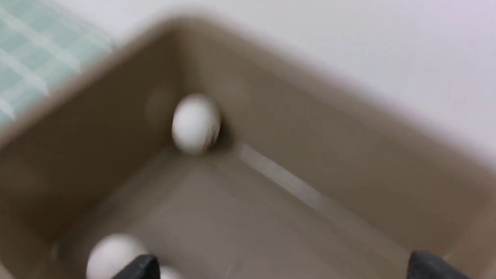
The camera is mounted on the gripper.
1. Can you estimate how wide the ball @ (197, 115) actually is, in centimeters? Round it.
Approximately 4 centimeters
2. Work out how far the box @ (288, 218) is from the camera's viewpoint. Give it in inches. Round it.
Approximately 12 inches
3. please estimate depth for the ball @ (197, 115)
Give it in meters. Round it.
Approximately 0.34 meters
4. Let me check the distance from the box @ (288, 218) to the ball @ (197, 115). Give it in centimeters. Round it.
Approximately 11 centimeters
